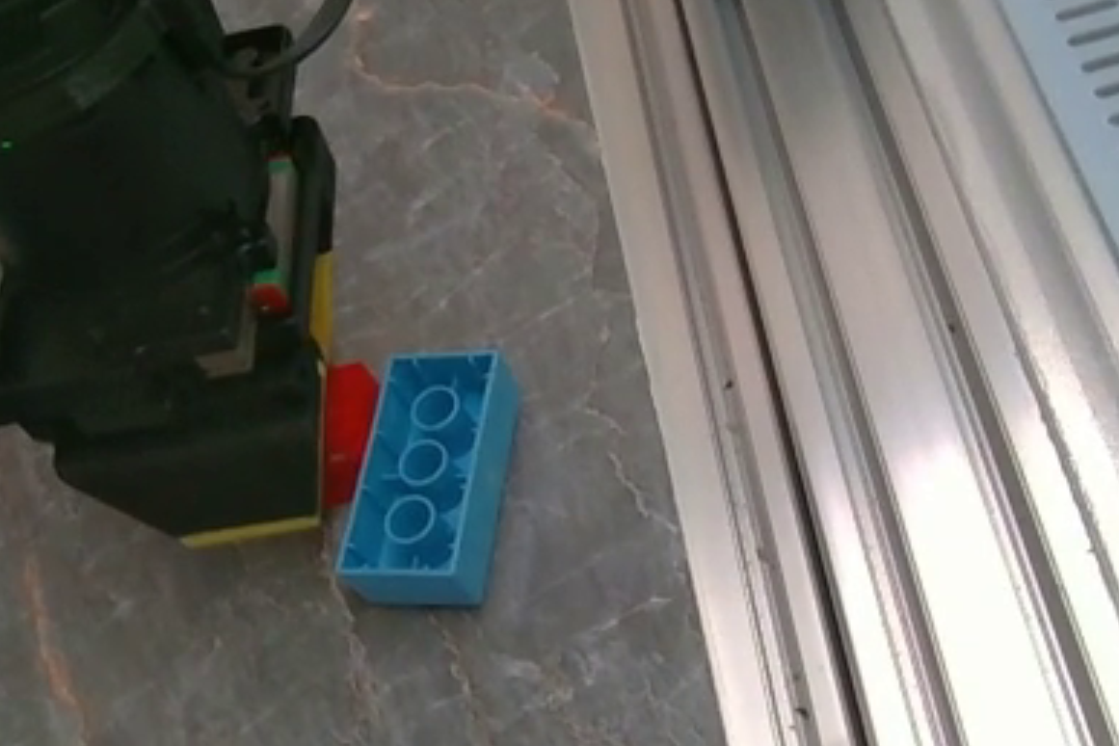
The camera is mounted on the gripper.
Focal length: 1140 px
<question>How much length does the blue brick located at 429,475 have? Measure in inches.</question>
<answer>around 2.7 in</answer>
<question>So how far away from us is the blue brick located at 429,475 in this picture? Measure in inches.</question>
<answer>Depth: 11.6 in.</answer>
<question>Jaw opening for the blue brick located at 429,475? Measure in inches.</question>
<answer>Roughly 1.4 in.</answer>
